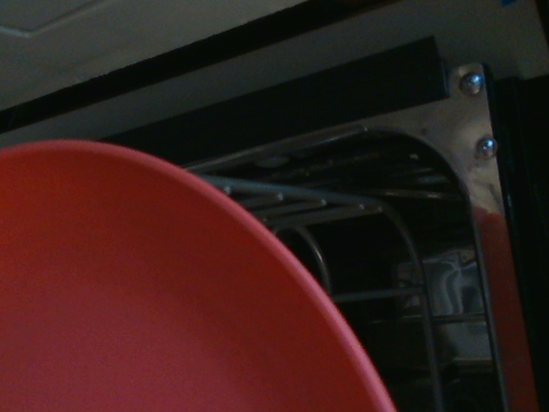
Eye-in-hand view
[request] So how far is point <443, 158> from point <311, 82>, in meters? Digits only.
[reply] 0.068
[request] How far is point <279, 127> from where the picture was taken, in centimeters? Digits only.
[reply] 35.9
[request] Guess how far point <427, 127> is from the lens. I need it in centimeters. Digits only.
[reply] 32.0
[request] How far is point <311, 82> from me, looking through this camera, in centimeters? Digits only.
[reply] 34.4
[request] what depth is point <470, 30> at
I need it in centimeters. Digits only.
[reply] 30.9
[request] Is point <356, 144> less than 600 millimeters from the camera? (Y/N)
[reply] Y.
